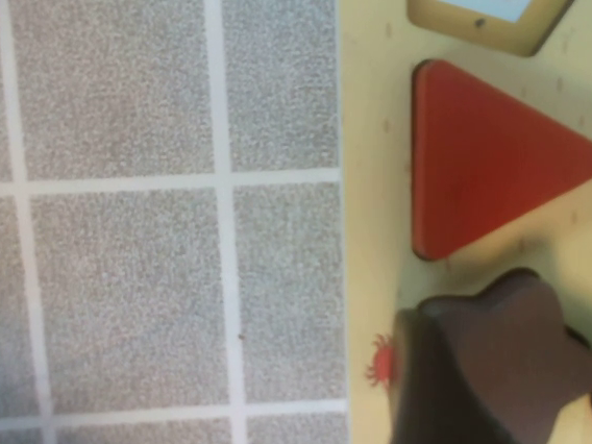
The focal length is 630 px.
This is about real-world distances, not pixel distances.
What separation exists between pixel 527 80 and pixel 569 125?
11 millimetres

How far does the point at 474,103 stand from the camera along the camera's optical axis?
0.368 feet

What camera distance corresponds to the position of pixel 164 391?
0.128 m

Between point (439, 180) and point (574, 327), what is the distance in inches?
1.62

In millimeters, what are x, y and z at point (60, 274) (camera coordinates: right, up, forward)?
(-46, -10, 124)

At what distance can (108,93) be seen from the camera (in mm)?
120

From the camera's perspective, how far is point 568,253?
12.2cm

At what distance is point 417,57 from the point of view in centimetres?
11.6

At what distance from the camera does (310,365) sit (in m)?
0.128

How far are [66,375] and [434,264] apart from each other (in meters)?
0.077

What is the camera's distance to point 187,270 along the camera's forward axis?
125mm

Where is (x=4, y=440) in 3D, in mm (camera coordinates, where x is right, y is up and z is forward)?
(-60, -45, 127)

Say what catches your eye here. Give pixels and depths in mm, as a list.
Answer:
- red triangle (484, 159): 113 mm

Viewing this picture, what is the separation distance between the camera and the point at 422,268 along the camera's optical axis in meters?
0.120

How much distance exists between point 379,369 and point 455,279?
0.92 inches
